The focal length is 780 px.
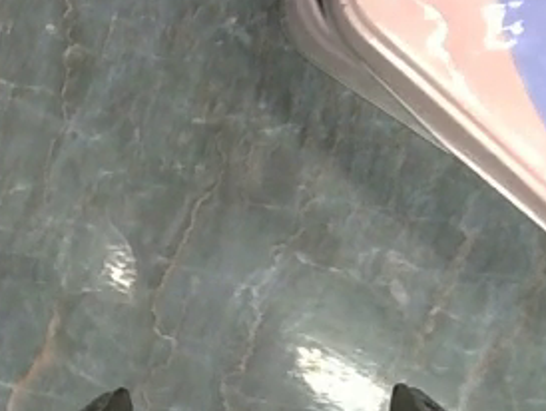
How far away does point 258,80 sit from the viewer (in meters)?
0.263

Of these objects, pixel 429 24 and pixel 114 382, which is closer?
pixel 429 24

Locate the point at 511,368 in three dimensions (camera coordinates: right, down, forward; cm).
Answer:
(8.7, 5.9, 28.0)

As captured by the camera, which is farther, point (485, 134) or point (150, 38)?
point (150, 38)

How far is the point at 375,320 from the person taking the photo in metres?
0.274

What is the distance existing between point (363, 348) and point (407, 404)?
142 millimetres

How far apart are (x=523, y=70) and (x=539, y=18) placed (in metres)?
0.013

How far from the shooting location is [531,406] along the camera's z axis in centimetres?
28.2

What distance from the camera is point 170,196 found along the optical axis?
0.264 metres

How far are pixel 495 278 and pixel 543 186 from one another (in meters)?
0.084

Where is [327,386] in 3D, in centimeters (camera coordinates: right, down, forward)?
(2.0, 6.5, 27.5)

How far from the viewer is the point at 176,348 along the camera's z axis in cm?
26.9

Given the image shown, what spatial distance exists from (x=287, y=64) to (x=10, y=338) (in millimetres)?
131

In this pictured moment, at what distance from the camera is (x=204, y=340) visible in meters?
0.270

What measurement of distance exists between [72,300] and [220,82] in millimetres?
88

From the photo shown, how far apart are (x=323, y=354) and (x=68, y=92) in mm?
123

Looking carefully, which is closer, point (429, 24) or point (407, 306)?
point (429, 24)

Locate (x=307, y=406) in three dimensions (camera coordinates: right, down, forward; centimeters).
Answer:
(1.3, 7.2, 27.5)

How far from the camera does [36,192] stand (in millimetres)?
260

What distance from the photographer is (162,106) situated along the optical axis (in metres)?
0.261

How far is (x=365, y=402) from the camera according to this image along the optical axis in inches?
10.90
